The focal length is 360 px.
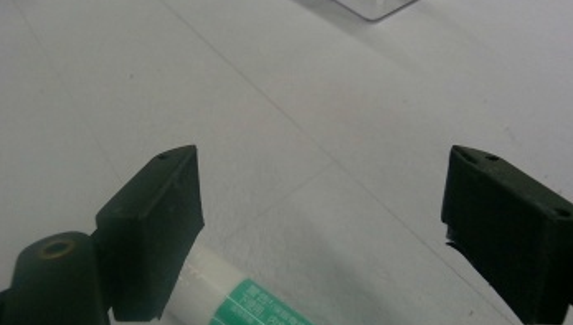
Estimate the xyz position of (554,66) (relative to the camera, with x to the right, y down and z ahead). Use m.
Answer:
(0.172, -0.062, 0.225)

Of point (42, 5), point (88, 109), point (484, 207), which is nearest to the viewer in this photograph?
point (484, 207)

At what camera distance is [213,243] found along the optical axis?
162 mm

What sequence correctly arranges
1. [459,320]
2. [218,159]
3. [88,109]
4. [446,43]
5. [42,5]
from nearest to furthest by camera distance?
[459,320], [218,159], [88,109], [446,43], [42,5]

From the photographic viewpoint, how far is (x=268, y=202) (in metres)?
0.173

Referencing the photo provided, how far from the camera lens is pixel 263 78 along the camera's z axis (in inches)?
8.82

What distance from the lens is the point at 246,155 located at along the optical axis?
19.0 centimetres

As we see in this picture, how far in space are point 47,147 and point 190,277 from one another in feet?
0.420

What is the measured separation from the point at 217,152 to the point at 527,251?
14.9 cm

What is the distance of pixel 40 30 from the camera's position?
26.0cm

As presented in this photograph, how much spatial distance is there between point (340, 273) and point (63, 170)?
5.86 inches

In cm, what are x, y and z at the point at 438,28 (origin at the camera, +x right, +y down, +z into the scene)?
(10.8, -9.5, 25.0)

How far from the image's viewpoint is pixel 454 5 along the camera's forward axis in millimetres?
266

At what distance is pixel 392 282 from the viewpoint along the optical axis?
151 mm

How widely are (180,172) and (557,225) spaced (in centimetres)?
7.7

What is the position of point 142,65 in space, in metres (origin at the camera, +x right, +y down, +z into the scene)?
(-0.095, -0.064, 0.234)

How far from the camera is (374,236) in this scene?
0.533ft

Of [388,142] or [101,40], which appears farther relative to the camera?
[101,40]

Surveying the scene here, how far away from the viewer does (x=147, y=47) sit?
245mm

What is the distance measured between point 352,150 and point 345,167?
1.1 centimetres

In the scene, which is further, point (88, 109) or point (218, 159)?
point (88, 109)

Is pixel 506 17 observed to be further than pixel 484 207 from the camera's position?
Yes

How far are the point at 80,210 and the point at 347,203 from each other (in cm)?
12.8
